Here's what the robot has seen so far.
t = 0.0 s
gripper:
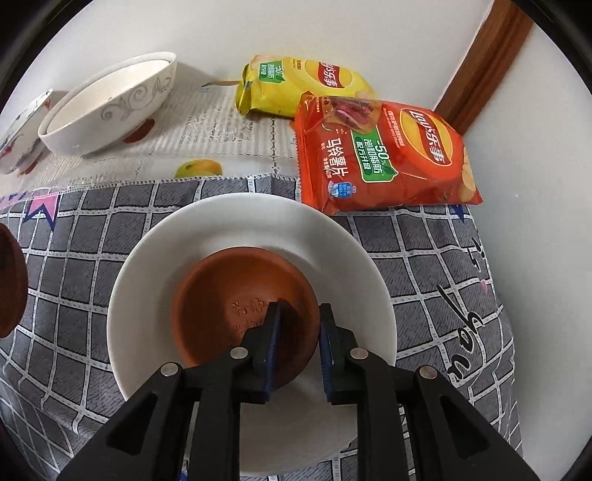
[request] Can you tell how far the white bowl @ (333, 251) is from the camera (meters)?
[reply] 0.106 metres
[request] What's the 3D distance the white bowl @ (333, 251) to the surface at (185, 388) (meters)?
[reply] 0.085 metres
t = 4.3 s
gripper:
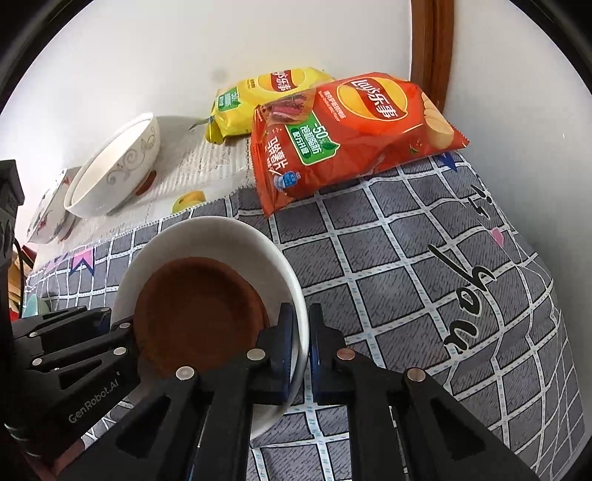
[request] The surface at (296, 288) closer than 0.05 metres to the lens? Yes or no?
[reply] No
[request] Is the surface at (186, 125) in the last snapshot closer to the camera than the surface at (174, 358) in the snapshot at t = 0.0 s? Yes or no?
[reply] No
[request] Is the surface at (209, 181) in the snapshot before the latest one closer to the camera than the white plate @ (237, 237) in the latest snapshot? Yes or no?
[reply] No
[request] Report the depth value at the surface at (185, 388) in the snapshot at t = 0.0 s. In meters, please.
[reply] 0.058 metres
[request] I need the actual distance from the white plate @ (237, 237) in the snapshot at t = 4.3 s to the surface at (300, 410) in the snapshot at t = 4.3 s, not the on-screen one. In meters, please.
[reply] 0.103 metres
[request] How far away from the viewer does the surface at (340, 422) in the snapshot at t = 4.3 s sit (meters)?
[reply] 0.104 metres
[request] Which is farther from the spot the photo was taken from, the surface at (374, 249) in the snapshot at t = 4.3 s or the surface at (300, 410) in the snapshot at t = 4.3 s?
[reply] The surface at (374, 249) in the snapshot at t = 4.3 s
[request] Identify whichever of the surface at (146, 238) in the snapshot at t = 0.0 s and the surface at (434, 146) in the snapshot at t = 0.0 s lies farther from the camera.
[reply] The surface at (434, 146) in the snapshot at t = 0.0 s
